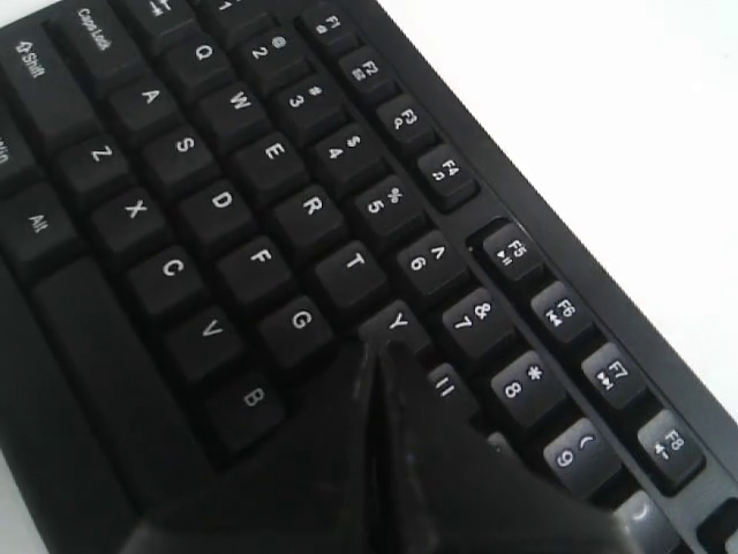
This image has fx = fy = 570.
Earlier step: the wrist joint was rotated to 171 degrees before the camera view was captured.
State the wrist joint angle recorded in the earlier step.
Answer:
171 degrees
If I'm looking through this camera, how far away is point column 612, row 135?
Answer:
Approximately 192 millimeters.
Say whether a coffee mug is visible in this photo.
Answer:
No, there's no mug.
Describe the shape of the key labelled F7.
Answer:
It is roughly square with rounded corners.
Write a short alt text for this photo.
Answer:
A black computer keyboard lies at an angle on a white surface, with a dark gripper at the bottom of the view.
Give the depth of the keyboard @ column 219, row 207 relative to the camera.
Answer:
Approximately 146 millimeters.
